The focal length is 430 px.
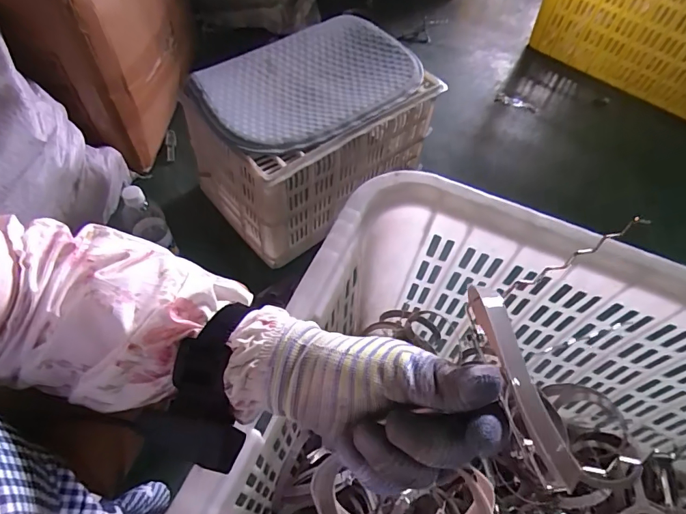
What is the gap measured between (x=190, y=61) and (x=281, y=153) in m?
0.55

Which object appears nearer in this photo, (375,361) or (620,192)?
(375,361)

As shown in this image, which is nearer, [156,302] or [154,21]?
[156,302]

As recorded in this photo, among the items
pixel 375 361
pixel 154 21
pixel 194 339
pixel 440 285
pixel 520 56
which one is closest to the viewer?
pixel 375 361

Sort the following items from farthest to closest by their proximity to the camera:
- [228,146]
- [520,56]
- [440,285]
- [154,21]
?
[520,56] → [154,21] → [228,146] → [440,285]

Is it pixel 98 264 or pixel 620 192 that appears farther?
pixel 620 192

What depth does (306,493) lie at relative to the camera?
59.7 cm

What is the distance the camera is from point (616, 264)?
1.684 ft

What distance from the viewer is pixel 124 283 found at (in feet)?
0.98

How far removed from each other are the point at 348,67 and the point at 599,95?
951mm

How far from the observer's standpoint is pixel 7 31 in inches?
30.20

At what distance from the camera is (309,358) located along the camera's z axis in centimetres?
27.9

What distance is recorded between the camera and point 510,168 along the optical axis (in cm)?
127.0

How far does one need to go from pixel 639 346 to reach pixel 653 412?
0.608ft

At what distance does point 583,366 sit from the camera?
70.1 cm

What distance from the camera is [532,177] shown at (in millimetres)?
1365

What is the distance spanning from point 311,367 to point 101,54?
86.0cm

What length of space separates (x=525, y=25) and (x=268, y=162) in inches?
57.28

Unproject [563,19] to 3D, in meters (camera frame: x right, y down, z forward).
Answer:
(0.761, -0.822, 1.481)

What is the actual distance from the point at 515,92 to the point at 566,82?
0.628 ft

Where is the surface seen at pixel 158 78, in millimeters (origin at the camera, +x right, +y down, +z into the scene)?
(-463, -448, 1070)

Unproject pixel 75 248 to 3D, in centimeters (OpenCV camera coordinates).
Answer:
(-19.2, -0.6, 30.8)

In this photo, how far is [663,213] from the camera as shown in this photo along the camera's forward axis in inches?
58.41
